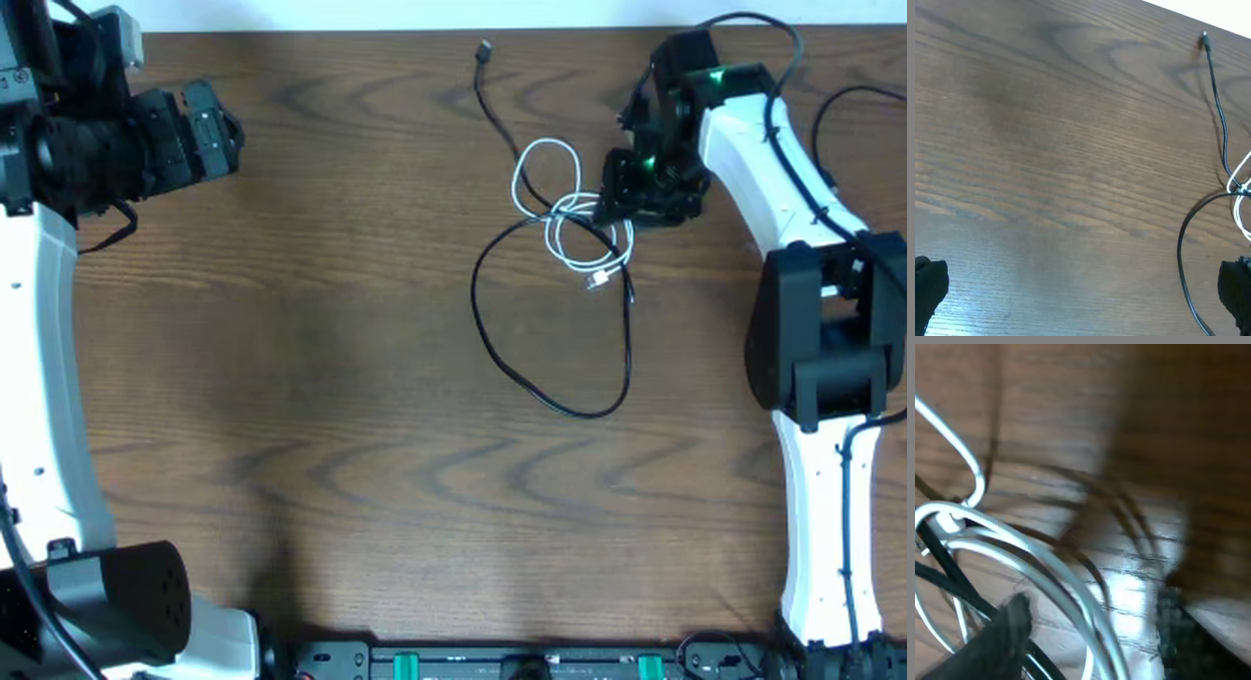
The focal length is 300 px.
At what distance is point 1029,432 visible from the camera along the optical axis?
9.0 centimetres

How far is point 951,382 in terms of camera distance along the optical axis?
93 mm

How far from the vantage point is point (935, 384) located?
0.312 feet

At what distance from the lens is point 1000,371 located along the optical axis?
86 millimetres

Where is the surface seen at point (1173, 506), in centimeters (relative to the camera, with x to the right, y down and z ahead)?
(2.5, -0.2, 8.4)

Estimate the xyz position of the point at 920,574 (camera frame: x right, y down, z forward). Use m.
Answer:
(-0.065, 0.025, 0.121)

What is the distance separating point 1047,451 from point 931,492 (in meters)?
0.053

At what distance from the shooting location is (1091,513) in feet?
0.307

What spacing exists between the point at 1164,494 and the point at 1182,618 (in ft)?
0.108

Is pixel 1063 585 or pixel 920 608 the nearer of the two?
pixel 1063 585

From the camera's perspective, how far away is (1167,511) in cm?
8.5

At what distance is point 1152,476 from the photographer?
0.083 m

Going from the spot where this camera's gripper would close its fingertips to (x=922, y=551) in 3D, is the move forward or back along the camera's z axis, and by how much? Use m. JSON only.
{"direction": "forward", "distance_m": 0.032}

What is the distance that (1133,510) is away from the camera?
0.088 metres

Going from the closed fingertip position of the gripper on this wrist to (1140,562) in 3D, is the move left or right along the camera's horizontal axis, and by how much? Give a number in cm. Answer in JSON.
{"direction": "right", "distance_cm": 1.8}

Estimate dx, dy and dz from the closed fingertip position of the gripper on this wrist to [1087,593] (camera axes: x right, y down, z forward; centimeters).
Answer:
(0.1, -0.6, 0.9)

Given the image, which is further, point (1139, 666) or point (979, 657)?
point (1139, 666)

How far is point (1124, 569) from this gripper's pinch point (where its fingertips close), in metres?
0.021

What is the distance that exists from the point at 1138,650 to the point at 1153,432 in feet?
0.254

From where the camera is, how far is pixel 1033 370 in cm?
8.3

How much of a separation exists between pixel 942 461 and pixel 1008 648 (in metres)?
0.067

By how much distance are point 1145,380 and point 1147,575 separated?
5.7 centimetres

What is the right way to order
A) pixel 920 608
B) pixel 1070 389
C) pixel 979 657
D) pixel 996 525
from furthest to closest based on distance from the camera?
pixel 920 608 > pixel 996 525 > pixel 1070 389 > pixel 979 657

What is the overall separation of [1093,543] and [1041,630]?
50 millimetres

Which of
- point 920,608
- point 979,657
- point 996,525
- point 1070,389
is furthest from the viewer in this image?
point 920,608

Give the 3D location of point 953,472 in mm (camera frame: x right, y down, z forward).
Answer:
(-45, -14, 106)

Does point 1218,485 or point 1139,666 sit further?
point 1139,666
